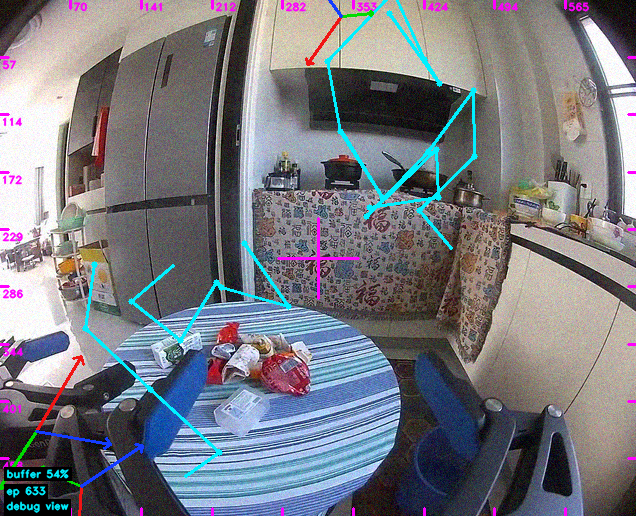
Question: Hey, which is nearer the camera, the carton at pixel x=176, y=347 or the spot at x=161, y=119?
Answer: the carton at pixel x=176, y=347

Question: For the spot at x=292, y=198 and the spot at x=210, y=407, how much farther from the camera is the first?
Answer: 73.4 centimeters

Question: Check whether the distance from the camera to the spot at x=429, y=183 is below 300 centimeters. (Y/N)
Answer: Y

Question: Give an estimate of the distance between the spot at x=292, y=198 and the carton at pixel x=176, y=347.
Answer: 80.5 centimeters

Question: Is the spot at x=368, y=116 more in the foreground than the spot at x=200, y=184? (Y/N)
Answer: N

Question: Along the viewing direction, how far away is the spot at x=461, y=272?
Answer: 99.2 centimeters

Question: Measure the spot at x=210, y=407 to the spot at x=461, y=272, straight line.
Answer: 105.9 centimeters

